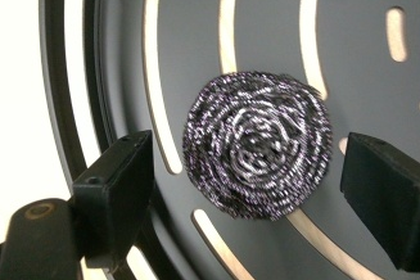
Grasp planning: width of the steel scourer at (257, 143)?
about 0.057 metres

